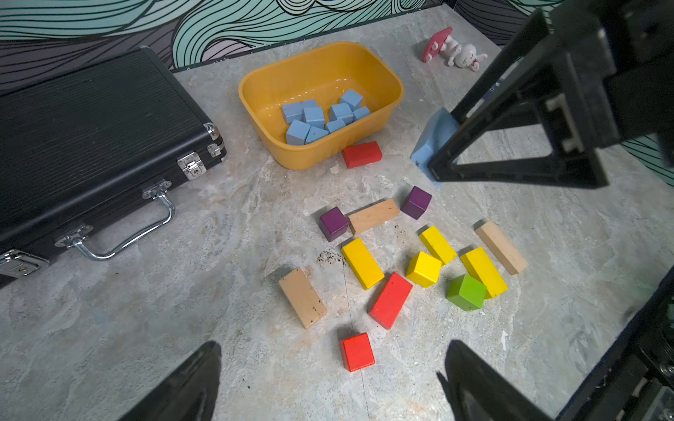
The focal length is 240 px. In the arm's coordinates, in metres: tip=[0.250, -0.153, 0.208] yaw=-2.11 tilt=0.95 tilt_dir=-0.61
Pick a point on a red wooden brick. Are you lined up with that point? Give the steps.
Red wooden brick: pixel (387, 307)
Going straight down, the gripper lands at: (316, 346)
Offset right in the image ≈ 0.084 m
Offset up in the image ≈ 0.039 m
Image right, in the arm's axes = (cos(yaw), sin(yaw)) = (cos(-2.11), sin(-2.11)) = (-0.513, -0.858)
Image up, in the arm's axes = (-sin(yaw), cos(yaw)) = (0.858, -0.513)
Move = offset right × image right + offset up × image up = 0.084 × (-0.513, -0.858) + 0.039 × (0.858, -0.513) = (-0.010, -0.092) m
Target = tip + move = (0.250, -0.153) + (-0.010, -0.092) = (0.240, -0.245) m
Distance to move = √((-0.010)² + (-0.092)²) = 0.093 m
Lined up (within 0.02 m)? 0.093 ≥ 0.02, so no
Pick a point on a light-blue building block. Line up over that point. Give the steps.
Light-blue building block: pixel (298, 130)
Going straight down, the gripper lands at: (316, 346)
Offset right in the image ≈ -0.037 m
Offset up in the image ≈ 0.278 m
Image right, in the arm's axes = (cos(yaw), sin(yaw)) = (cos(-2.11), sin(-2.11)) = (-0.513, -0.858)
Image up, in the arm's axes = (-sin(yaw), cos(yaw)) = (0.858, -0.513)
Move = offset right × image right + offset up × image up = -0.037 × (-0.513, -0.858) + 0.278 × (0.858, -0.513) = (0.258, -0.111) m
Target = tip + move = (0.250, -0.153) + (0.258, -0.111) = (0.508, -0.264) m
Distance to move = √(0.258² + (-0.111)²) = 0.281 m
Lined up to begin with (within 0.02 m)? 0.281 ≥ 0.02, so no
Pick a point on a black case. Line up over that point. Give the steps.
Black case: pixel (99, 129)
Going straight down, the gripper lands at: (316, 346)
Offset right in the image ≈ -0.277 m
Offset up in the image ≈ 0.223 m
Image right, in the arm's axes = (cos(yaw), sin(yaw)) = (cos(-2.11), sin(-2.11)) = (-0.513, -0.858)
Image up, in the arm's axes = (-sin(yaw), cos(yaw)) = (0.858, -0.513)
Move = offset right × image right + offset up × image up = -0.277 × (-0.513, -0.858) + 0.223 × (0.858, -0.513) = (0.333, 0.123) m
Target = tip + move = (0.250, -0.153) + (0.333, 0.123) = (0.583, -0.030) m
Distance to move = √(0.333² + 0.123²) = 0.355 m
Lined up to begin with (within 0.02 m)? 0.355 ≥ 0.02, so no
